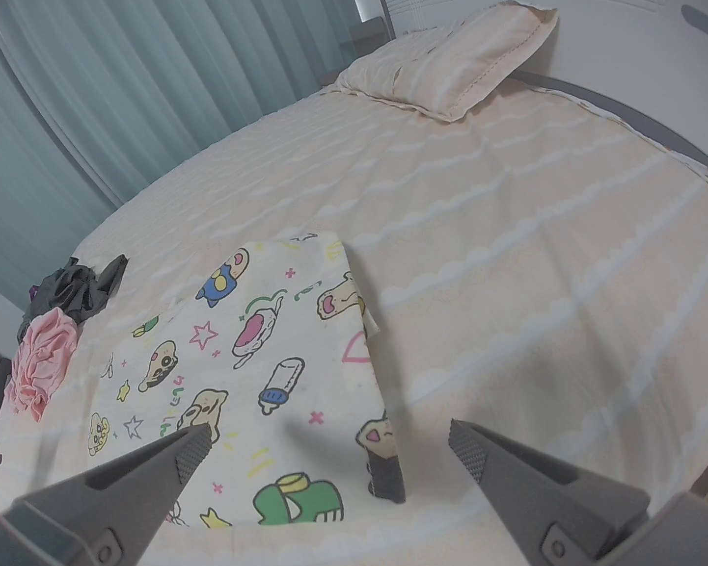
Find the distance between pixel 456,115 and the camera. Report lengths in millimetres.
397 millimetres

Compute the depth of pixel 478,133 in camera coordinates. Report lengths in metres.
0.350 metres

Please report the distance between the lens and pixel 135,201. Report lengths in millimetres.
896 millimetres

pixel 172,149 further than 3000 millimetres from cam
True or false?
false

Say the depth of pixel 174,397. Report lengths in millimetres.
153 millimetres

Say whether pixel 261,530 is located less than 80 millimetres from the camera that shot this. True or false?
false

